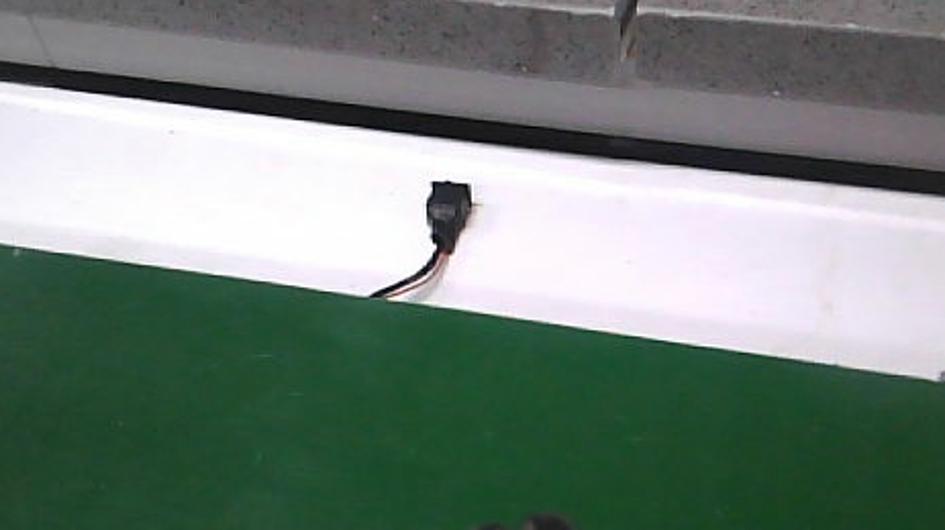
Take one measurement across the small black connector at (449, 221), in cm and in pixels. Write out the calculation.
Real size ≈ 3.7 cm
Edge pixels: (449, 182), (449, 253)
Size in the image = 253 − 182 = 71 px
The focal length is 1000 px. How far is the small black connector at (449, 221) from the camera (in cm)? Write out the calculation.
Depth = focal length × real size ÷ size in the image = 1000 × 3.7 ÷ 71 = 52.1 cm
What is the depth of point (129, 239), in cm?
53.2
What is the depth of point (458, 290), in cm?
48.7
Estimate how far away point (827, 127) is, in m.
0.496
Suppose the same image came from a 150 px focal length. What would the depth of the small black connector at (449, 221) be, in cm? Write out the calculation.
Depth = focal length × real size ÷ size in the image = 150 × 3.7 ÷ 71 = 7.8 cm
